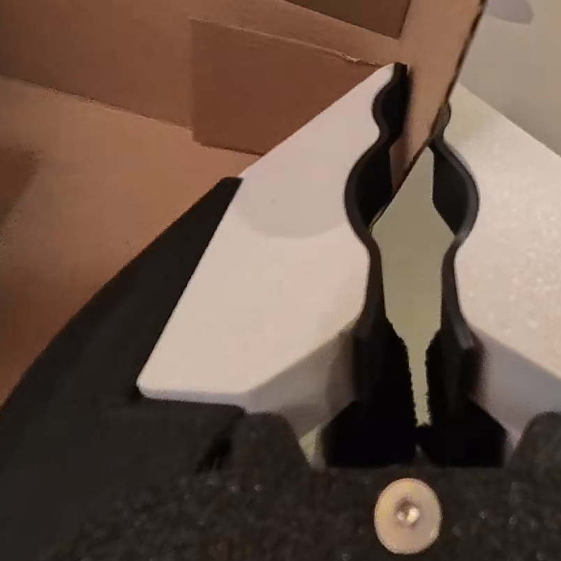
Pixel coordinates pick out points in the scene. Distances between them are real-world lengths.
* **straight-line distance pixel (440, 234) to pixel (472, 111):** 22 cm
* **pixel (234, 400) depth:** 7 cm
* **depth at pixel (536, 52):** 38 cm
